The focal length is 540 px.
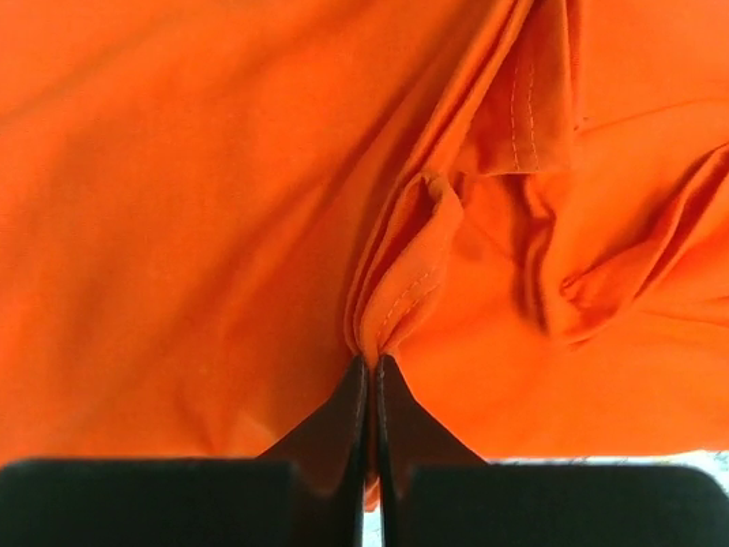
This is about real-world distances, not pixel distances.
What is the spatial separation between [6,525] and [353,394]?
0.269ft

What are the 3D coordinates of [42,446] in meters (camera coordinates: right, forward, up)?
(-0.100, 0.165, -0.054)

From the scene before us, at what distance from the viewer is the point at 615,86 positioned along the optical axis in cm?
21.0

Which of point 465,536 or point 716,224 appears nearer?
point 465,536

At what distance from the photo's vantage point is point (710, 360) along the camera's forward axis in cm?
24.4

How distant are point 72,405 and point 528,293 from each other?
0.166m

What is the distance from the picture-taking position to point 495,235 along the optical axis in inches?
8.22

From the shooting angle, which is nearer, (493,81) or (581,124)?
(493,81)

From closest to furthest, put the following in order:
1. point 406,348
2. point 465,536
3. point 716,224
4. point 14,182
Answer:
1. point 465,536
2. point 14,182
3. point 406,348
4. point 716,224

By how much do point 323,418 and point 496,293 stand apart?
132 mm

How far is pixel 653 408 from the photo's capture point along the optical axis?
9.32 inches

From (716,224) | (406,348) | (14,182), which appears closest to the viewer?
(14,182)

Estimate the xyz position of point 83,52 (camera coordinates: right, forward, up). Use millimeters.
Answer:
(-81, 158, 63)

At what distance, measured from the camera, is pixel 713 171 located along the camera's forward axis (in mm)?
229

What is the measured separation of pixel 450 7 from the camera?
0.174 meters

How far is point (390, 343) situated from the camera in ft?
0.492

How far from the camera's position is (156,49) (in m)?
0.160

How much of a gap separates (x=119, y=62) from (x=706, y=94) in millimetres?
225

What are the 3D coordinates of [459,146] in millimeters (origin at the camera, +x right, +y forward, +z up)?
(31, 177, 41)

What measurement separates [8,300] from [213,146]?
0.252 ft

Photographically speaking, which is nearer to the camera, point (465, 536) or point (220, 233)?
point (465, 536)

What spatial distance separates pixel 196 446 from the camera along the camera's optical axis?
178 millimetres

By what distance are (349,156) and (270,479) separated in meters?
0.154
